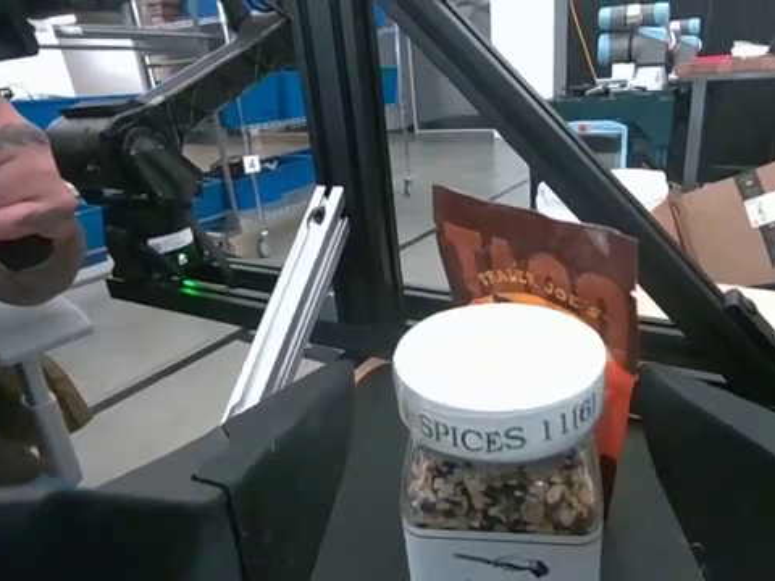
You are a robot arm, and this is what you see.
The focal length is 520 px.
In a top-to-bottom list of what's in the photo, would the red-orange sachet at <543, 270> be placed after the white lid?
no

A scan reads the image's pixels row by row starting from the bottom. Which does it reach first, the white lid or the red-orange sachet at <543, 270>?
the white lid

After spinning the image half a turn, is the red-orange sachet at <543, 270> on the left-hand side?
yes

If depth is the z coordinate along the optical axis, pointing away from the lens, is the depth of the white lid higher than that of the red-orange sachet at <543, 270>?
no

